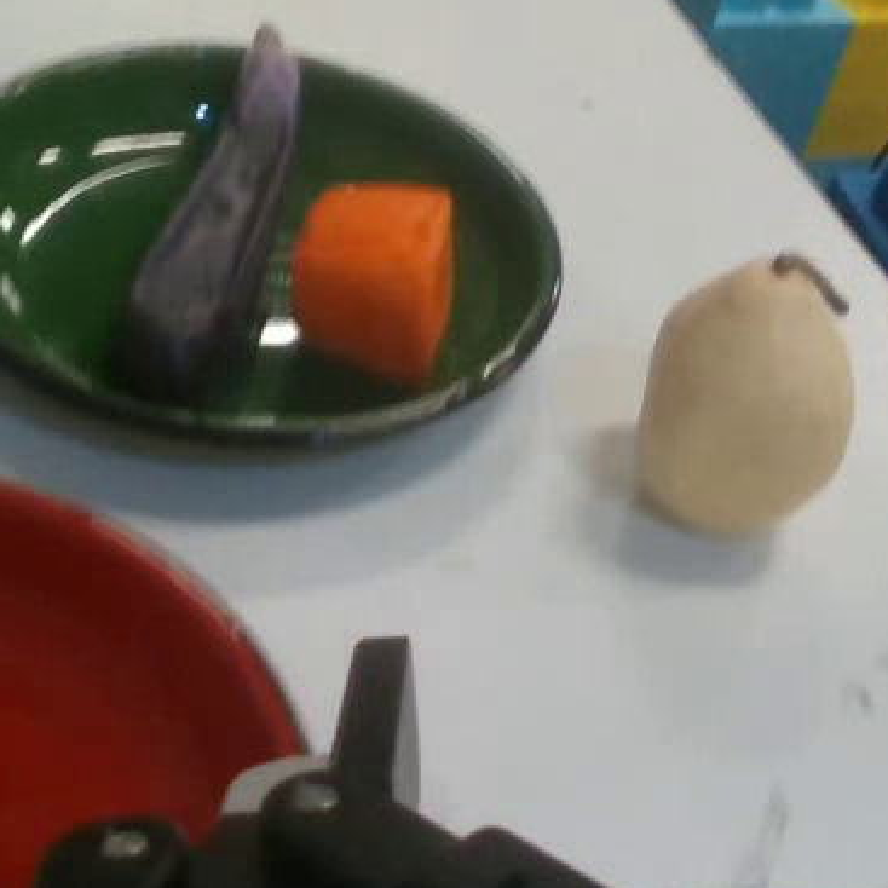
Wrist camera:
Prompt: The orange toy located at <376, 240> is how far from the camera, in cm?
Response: 47.7 centimeters

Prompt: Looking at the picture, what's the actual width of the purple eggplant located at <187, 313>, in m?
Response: 0.034 meters

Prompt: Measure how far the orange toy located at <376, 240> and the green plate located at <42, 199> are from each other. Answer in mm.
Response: 145 millimeters

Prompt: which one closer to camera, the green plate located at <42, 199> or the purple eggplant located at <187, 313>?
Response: The purple eggplant

